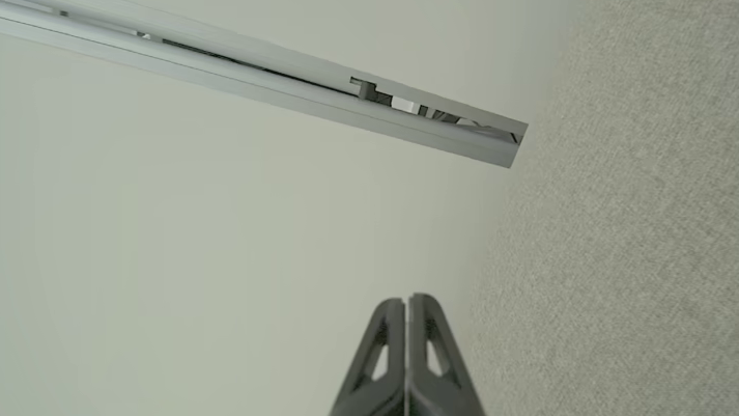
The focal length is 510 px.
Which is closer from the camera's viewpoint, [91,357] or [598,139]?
[598,139]

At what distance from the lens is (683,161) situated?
0.671 feet

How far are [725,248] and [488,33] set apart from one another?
0.534 metres

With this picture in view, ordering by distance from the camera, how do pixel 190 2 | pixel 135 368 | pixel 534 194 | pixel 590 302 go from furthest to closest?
pixel 135 368 → pixel 190 2 → pixel 534 194 → pixel 590 302

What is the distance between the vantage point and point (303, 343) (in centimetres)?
79.9

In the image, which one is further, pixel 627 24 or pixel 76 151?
pixel 76 151

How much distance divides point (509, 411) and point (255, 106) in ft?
1.725

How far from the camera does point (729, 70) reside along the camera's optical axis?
0.646 feet

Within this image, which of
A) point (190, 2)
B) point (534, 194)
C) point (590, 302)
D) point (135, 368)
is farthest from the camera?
point (135, 368)

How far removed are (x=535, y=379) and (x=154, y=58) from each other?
58.8cm

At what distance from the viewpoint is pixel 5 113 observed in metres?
0.668

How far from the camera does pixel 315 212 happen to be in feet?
2.409

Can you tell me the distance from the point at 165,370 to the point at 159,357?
0.088 ft

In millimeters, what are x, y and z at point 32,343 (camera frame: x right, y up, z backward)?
(-505, -204, -772)

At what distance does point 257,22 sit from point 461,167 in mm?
318

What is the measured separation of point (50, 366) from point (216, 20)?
1.886ft

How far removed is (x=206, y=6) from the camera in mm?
639

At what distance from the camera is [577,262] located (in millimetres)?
259

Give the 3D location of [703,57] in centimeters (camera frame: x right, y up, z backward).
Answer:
(14.1, 6.4, -21.4)

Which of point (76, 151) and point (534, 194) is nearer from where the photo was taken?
point (534, 194)

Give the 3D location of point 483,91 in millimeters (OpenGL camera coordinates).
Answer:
(149, 151, -679)

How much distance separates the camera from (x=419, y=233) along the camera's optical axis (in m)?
0.748

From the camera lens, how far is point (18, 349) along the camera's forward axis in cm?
77.3
